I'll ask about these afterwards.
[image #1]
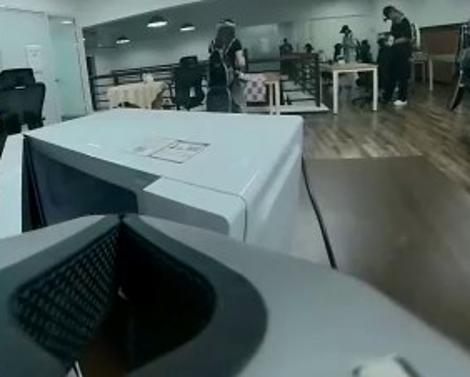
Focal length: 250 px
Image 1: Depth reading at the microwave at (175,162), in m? Approx. 0.26 metres.
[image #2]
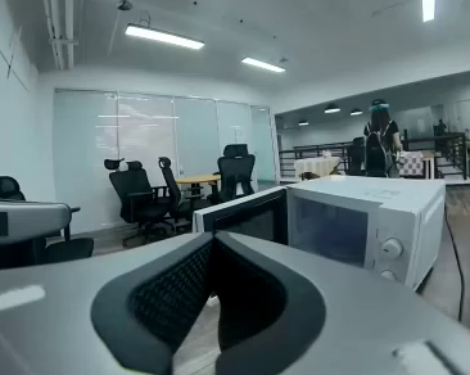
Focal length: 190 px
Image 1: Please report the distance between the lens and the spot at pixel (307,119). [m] Approx. 4.18 metres.
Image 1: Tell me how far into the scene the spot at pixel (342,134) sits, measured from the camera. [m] Approx. 3.46 metres.
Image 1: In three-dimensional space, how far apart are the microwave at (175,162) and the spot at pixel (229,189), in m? Approx. 0.07 metres.
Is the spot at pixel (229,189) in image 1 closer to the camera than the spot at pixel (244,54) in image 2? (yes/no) Yes.
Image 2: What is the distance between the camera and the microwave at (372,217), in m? Approx. 0.42 metres.
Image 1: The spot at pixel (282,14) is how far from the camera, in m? Approx. 4.91 metres.
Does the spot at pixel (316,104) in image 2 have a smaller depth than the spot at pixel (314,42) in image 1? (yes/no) Yes.
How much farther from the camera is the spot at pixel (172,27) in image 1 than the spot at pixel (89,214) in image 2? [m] 2.09 metres.
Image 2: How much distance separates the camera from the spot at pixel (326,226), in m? Approx. 0.61 metres.
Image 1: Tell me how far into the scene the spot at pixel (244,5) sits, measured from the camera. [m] Approx. 4.78 metres.
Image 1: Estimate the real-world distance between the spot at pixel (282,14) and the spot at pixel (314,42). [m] Approx. 0.94 metres.
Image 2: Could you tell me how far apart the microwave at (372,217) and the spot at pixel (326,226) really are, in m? Approx. 0.20 metres.
